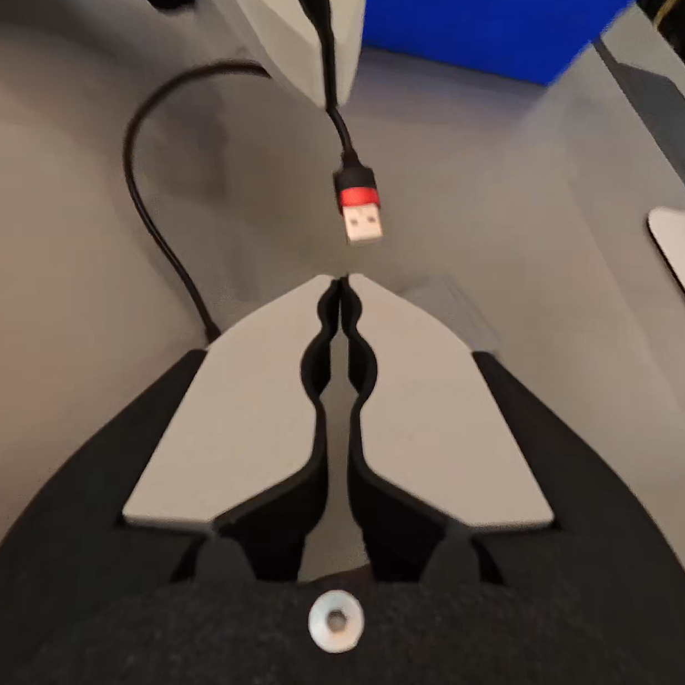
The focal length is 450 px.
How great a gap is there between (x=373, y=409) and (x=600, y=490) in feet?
0.123

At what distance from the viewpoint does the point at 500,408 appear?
0.271ft

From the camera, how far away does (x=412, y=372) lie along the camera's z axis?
9.1 centimetres

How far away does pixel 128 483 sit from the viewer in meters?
0.069

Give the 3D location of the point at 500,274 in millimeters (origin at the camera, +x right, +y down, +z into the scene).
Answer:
(101, -44, 282)

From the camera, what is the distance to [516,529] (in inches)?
2.55

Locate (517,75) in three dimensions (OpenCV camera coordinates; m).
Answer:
(0.166, -0.253, 0.405)

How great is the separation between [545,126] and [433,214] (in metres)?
0.192

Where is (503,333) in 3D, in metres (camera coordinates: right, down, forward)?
(0.095, -0.006, 0.261)

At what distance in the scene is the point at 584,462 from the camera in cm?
7.3

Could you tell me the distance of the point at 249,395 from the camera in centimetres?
8.5

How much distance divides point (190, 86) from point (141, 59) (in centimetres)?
3.3

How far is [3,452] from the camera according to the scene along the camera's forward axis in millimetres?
160

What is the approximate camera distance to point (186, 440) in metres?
0.076

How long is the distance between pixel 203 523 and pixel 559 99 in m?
0.498

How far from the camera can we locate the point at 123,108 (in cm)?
24.3
